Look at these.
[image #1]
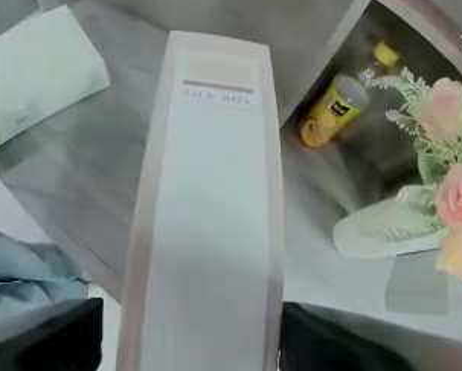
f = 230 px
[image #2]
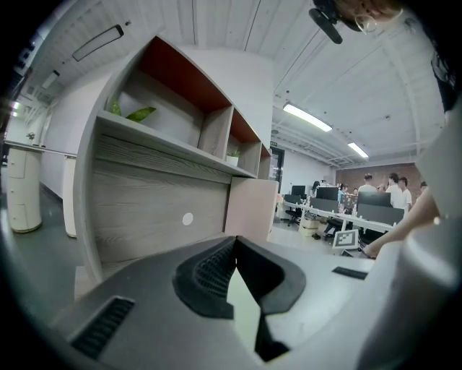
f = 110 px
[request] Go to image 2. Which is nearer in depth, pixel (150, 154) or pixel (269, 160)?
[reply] Pixel (150, 154)
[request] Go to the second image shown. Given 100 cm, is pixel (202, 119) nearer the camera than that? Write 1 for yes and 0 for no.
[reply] 1
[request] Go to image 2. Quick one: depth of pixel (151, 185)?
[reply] 27.1 cm
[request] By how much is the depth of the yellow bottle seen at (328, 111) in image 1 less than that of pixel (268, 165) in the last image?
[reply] 48.1 cm
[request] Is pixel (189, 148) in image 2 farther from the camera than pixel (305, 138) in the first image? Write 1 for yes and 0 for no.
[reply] 0
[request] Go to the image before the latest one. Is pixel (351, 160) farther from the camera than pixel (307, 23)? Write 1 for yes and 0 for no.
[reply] 1
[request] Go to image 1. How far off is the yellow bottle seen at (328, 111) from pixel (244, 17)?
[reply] 21.5 cm
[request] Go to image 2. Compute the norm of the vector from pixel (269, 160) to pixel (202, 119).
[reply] 58.9 cm
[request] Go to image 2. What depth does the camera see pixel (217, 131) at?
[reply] 35.4 cm
